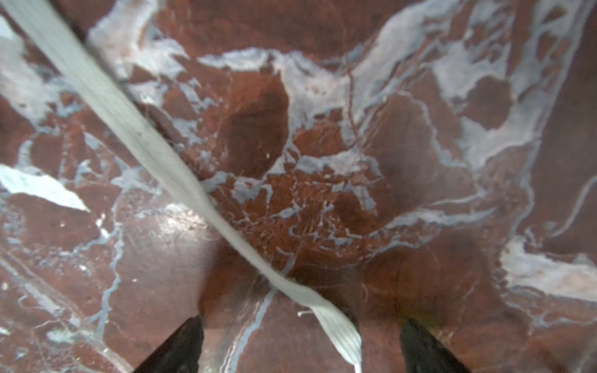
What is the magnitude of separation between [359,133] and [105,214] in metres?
0.09

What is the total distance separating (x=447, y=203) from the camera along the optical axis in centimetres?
7.8

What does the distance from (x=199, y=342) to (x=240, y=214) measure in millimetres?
53

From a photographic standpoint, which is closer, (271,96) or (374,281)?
(271,96)

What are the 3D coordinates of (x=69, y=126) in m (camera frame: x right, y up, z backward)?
(-0.067, 0.016, -0.070)

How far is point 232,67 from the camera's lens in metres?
0.06

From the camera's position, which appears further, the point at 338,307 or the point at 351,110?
the point at 338,307

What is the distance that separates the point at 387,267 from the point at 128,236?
95 mm

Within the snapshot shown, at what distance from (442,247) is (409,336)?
0.107ft

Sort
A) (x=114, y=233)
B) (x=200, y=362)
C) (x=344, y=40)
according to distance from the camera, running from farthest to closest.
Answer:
(x=200, y=362), (x=114, y=233), (x=344, y=40)

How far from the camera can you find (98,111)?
0.07 metres

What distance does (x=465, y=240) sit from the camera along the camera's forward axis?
0.08 meters

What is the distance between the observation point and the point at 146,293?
0.305 ft

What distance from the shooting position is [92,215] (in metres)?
0.08

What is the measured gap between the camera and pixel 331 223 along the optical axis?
81mm

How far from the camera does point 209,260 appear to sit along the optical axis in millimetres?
87

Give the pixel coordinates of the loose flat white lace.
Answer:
[146,139]

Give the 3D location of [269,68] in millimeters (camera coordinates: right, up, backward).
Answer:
(-8, 29, -64)
